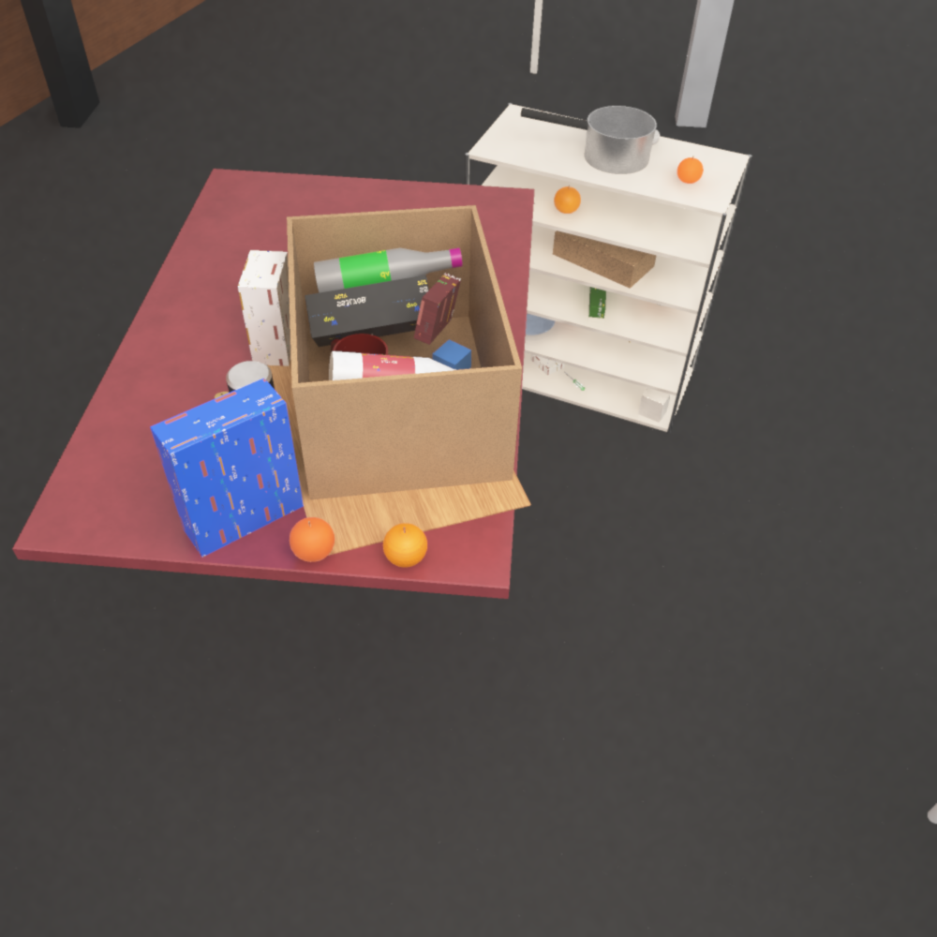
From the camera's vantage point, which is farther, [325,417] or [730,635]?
[730,635]

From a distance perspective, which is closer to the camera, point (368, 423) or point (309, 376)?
point (368, 423)

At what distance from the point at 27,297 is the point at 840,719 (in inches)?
109.19

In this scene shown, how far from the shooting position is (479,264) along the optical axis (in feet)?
4.755

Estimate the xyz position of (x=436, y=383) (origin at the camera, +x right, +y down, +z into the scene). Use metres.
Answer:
(-0.042, -0.111, 1.211)

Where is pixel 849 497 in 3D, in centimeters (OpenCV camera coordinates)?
(105.8, 7.9, 255.7)

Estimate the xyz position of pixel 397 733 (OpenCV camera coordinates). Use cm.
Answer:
(-15.8, 59.0, 205.1)

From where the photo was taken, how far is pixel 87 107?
3.914 metres

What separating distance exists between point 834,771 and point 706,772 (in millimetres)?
281

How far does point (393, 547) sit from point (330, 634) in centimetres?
105.9

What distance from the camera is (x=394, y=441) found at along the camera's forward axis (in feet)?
4.194

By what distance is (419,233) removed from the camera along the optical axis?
149.5cm

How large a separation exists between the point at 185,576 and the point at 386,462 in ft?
3.988

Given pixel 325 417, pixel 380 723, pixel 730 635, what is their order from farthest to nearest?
pixel 730 635 > pixel 380 723 > pixel 325 417

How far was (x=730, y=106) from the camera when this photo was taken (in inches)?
162.74

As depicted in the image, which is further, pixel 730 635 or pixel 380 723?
pixel 730 635

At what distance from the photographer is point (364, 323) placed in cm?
142.2

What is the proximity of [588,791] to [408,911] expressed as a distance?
448mm

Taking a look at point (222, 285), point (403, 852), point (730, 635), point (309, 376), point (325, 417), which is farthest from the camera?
point (730, 635)

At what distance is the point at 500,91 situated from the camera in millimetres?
4185

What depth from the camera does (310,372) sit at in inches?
60.02

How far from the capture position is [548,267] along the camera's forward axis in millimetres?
2508

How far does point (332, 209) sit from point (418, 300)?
1.820 ft
